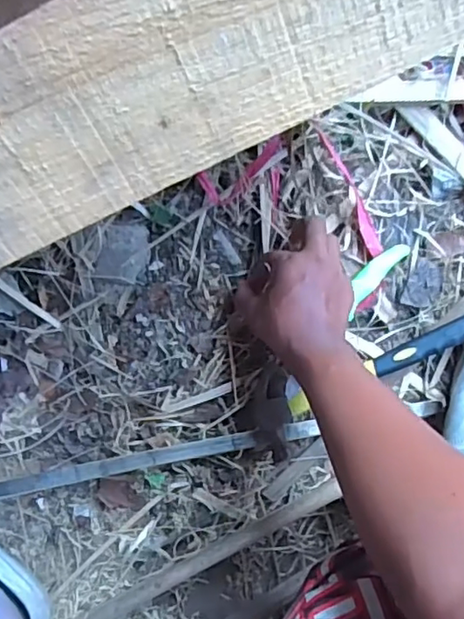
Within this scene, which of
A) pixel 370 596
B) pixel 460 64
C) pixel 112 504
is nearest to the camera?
pixel 370 596

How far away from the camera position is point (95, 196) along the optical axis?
0.305 meters

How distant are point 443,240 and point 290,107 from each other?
1.206 feet

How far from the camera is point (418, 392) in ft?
2.049

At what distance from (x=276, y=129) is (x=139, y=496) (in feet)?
1.470

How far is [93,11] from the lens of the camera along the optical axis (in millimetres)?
259

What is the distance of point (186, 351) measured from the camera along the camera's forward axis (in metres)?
0.615

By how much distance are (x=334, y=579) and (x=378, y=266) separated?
0.305 meters

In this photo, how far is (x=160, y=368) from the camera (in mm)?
618

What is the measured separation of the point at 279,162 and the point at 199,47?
12.81 inches

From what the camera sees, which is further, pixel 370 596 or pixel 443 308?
pixel 443 308

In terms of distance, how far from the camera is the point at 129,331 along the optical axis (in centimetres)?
61.7

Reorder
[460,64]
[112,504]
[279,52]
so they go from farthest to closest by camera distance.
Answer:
[112,504] → [460,64] → [279,52]

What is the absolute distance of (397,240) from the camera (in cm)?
60.8

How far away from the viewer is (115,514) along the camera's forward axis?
2.059 feet

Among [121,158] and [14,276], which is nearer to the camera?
[121,158]

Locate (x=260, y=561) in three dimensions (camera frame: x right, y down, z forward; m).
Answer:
(0.032, 0.284, 0.649)

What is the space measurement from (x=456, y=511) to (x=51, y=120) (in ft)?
0.943

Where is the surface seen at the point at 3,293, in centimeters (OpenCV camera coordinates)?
(-22.6, -1.5, 59.3)

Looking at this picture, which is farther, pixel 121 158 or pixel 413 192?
pixel 413 192

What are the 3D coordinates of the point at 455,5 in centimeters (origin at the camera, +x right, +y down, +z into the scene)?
(10.1, -13.5, 28.3)

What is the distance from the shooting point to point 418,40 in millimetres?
288
